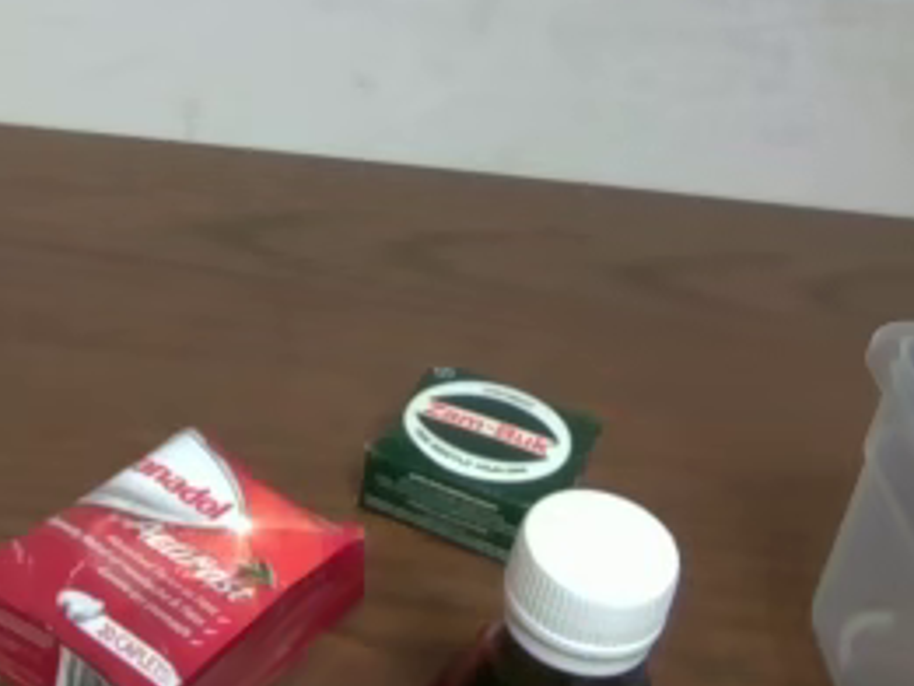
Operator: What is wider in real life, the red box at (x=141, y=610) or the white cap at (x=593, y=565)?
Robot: the red box
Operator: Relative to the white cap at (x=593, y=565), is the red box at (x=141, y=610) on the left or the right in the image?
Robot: left
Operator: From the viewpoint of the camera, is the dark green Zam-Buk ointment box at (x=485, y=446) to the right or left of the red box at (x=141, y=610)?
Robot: right
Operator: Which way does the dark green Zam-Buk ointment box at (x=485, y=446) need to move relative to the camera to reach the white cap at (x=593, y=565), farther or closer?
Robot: closer
